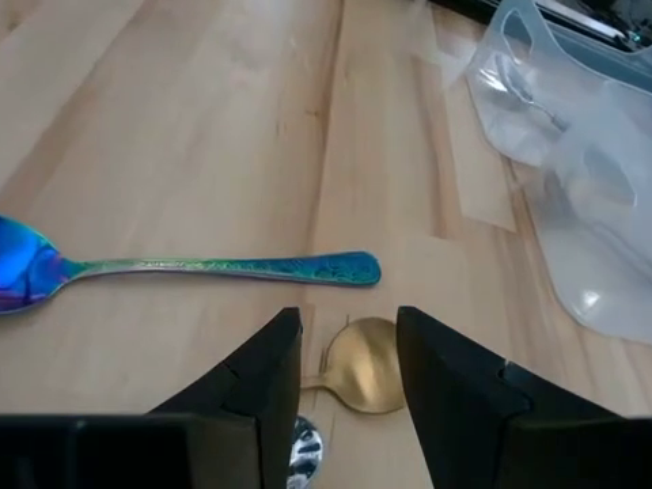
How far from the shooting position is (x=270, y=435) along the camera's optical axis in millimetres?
65

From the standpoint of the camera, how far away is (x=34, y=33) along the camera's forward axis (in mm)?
243

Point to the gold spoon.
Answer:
(360, 364)

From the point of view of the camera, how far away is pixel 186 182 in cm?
22.0

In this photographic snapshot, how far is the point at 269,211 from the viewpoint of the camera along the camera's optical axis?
0.229 meters

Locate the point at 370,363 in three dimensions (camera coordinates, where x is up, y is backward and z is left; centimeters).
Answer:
(-4.9, -18.2, -1.8)

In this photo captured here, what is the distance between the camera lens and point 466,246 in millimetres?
267

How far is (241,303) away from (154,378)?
0.155 feet

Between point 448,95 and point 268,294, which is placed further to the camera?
point 448,95

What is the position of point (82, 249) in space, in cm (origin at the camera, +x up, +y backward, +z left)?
(-0.2, -18.1, 10.2)

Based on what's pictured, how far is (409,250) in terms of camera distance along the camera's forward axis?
0.813 feet

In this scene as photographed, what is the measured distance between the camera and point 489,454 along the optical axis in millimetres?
65

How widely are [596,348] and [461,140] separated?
6.55 inches

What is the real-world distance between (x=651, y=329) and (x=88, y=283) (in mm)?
318

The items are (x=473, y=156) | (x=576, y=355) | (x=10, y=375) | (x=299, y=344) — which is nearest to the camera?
(x=299, y=344)

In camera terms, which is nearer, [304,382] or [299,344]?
[299,344]

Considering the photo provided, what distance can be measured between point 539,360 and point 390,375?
0.103 meters

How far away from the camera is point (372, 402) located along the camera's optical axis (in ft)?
0.592
